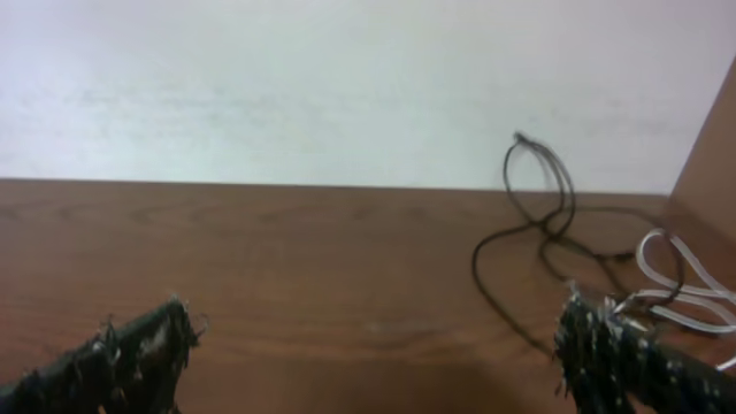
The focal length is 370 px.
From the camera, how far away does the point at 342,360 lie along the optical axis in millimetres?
352

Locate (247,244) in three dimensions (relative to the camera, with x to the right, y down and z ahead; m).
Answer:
(-0.157, 0.052, 0.501)

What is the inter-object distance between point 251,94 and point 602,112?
21.78 inches

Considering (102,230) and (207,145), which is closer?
(102,230)

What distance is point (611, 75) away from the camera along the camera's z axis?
563 millimetres

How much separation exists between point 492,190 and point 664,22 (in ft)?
1.101

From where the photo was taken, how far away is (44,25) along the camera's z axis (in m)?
0.526

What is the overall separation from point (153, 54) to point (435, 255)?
0.498 meters

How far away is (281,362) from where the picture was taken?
0.348 metres

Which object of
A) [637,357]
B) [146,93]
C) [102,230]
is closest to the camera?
[637,357]

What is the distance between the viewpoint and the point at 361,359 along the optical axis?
354mm

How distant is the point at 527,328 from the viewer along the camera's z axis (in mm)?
391

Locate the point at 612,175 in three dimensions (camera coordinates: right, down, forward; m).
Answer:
(0.430, -0.052, 0.643)

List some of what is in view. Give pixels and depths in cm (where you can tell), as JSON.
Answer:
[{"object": "black cords", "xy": [537, 221]}, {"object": "white wall", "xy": [288, 79], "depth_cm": 56.1}]

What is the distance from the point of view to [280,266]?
0.466 meters

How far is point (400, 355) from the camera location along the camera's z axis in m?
0.359

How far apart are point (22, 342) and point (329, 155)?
0.435 metres

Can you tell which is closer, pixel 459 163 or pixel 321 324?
pixel 321 324
